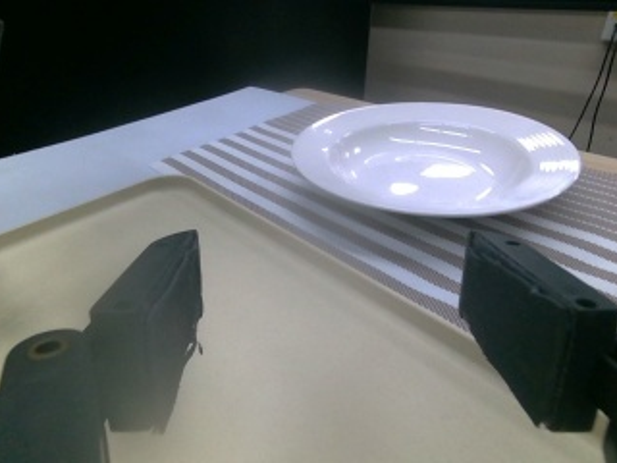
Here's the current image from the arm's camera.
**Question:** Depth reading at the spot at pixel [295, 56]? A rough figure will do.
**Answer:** About 1.11 m

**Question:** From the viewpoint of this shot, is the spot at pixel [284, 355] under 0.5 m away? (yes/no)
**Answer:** Yes

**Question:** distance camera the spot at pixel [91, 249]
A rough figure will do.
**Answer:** About 0.29 m

